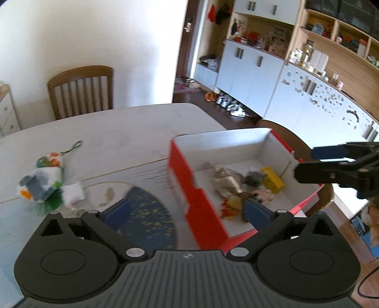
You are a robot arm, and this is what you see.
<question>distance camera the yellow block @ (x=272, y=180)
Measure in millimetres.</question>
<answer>398 millimetres</answer>
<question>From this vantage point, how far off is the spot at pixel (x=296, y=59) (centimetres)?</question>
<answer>150.5 centimetres</answer>
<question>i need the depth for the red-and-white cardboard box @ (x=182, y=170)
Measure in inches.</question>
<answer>12.0 inches</answer>
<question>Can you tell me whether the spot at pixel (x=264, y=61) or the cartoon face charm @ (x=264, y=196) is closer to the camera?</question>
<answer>the cartoon face charm @ (x=264, y=196)</answer>
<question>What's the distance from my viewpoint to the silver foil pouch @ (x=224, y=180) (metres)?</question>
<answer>0.365 metres</answer>
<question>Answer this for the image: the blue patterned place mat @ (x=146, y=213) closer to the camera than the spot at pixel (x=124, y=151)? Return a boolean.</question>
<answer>true</answer>
